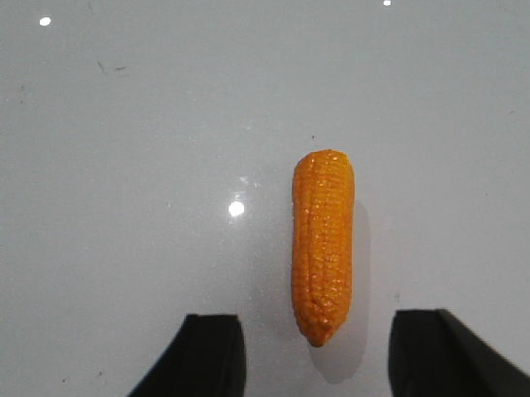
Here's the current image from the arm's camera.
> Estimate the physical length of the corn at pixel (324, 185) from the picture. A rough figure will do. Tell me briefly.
Maybe 5 in.
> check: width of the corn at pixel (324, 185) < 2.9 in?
Yes.
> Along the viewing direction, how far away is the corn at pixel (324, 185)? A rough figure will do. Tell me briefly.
13 in or so.
